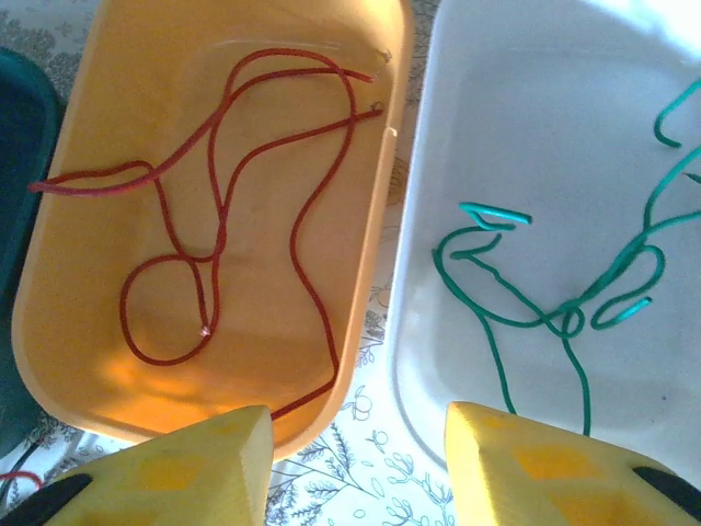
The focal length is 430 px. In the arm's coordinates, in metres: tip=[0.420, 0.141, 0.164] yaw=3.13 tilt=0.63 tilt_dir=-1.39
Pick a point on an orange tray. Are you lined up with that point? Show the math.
Orange tray: pixel (379, 197)
Spot straight below the gripper: (384, 387)
Gap right in the picture ≈ 0.000 m
Gap up in the picture ≈ 0.079 m
Picture right, in the arm's axes = (cos(yaw), sin(yaw)) = (cos(3.13), sin(3.13)) = (-1.000, 0.012)
Picture up, in the arm's axes = (-sin(yaw), cos(yaw)) = (-0.012, -1.000)
Move = gap right × picture right + gap up × picture up = 0.000 × (-1.000, 0.012) + 0.079 × (-0.012, -1.000) = (-0.001, -0.079) m
Target = tip + move = (0.420, 0.141) + (-0.001, -0.079) = (0.419, 0.062) m
Distance to move = √((-0.001)² + (-0.079)²) = 0.079 m
Lined up (within 0.02 m)? 0.079 ≥ 0.02, so no
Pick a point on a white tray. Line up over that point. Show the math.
White tray: pixel (482, 132)
Spot straight below the gripper: (384, 387)
Gap right in the picture ≈ 0.056 m
Gap up in the picture ≈ 0.136 m
Picture right, in the arm's axes = (cos(yaw), sin(yaw)) = (cos(3.13), sin(3.13)) = (-1.000, 0.012)
Picture up, in the arm's axes = (-sin(yaw), cos(yaw)) = (-0.012, -1.000)
Move = gap right × picture right + gap up × picture up = 0.056 × (-1.000, 0.012) + 0.136 × (-0.012, -1.000) = (-0.058, -0.135) m
Target = tip + move = (0.420, 0.141) + (-0.058, -0.135) = (0.362, 0.006) m
Distance to move = √((-0.058)² + (-0.135)²) = 0.147 m
Lined up before moving (within 0.02 m)? 0.147 ≥ 0.02, so no
